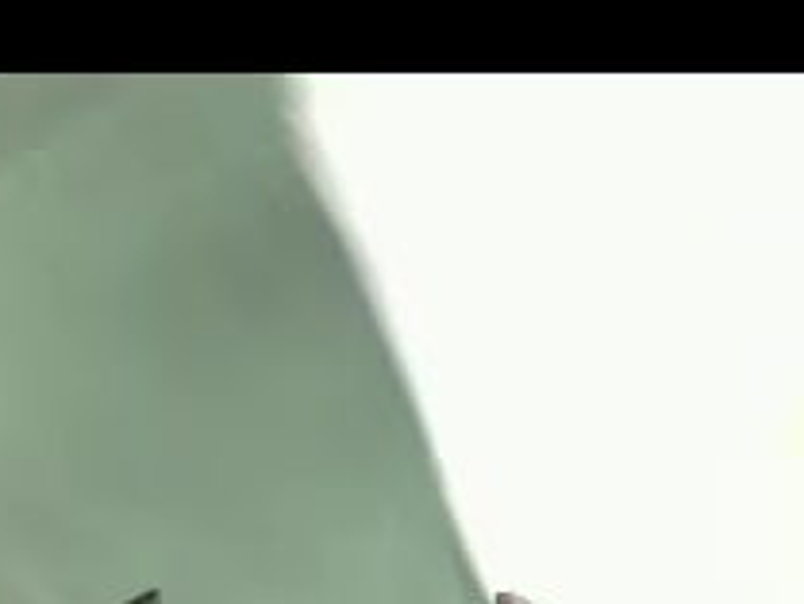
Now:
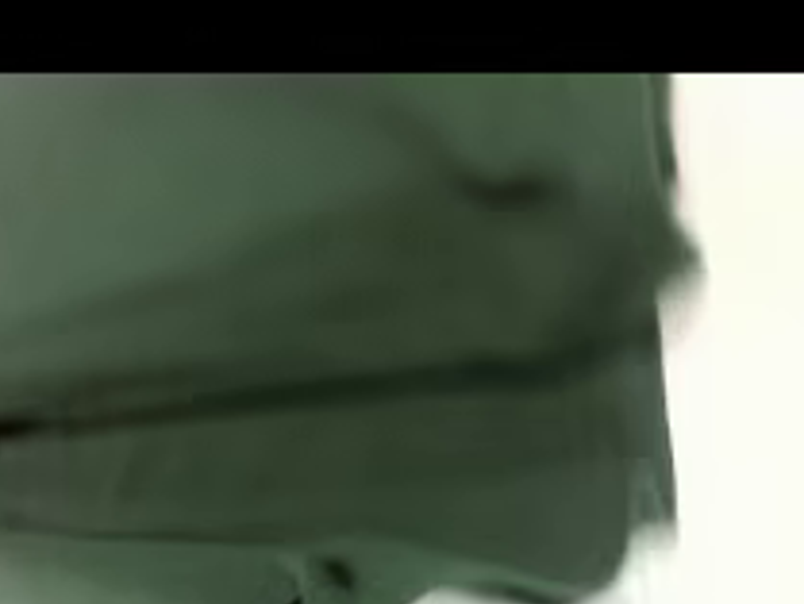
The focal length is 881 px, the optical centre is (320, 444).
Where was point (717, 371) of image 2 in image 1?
out of view
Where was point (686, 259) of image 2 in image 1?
out of view
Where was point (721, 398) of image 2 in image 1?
out of view
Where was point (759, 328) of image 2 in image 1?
out of view
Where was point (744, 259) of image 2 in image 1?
out of view
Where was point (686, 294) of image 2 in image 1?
out of view
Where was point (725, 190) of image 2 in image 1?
out of view
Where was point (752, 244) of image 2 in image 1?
out of view
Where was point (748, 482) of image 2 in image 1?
out of view
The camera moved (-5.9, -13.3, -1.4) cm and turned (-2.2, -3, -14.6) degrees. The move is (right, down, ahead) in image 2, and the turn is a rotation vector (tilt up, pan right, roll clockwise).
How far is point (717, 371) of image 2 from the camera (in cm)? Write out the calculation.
In image 1: out of view, so can't triangulate
Depth by eye ≈ 20.8 cm
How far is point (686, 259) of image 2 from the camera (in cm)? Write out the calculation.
In image 1: out of view, so can't triangulate
Depth by eye ≈ 20.7 cm
